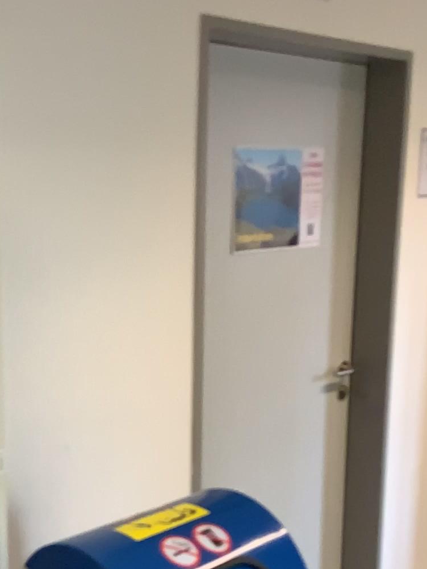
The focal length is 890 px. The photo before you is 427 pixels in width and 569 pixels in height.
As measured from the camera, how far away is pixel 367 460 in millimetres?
3115

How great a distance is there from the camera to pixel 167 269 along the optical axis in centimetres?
220

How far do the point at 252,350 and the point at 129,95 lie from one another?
0.95 metres

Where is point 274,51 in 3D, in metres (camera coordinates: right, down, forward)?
(0.17, -0.65, 2.58)

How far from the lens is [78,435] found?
2.01m

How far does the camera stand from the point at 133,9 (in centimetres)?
202

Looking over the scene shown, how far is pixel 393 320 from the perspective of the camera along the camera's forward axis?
9.96 feet

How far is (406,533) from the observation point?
3.27m

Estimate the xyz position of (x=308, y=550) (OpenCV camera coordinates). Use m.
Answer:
(0.33, 0.92, 3.08)

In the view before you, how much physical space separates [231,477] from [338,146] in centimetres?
110

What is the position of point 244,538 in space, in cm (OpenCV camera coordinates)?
(5, 43, 149)

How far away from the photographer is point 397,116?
9.62 ft

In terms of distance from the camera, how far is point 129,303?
6.88 feet

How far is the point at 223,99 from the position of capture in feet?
8.03
